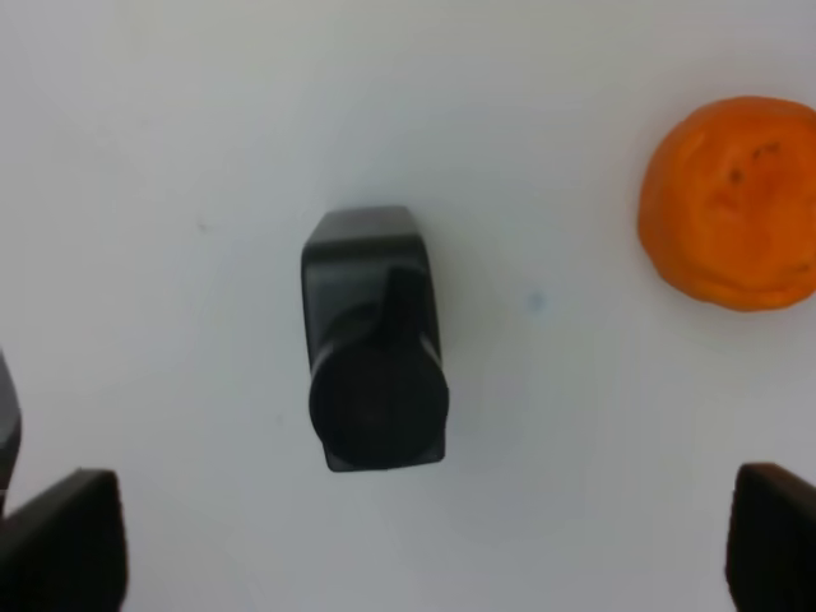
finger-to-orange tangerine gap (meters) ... 0.175
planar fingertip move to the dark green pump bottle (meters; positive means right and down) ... [-0.012, 0.000]
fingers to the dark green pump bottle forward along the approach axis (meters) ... 0.059
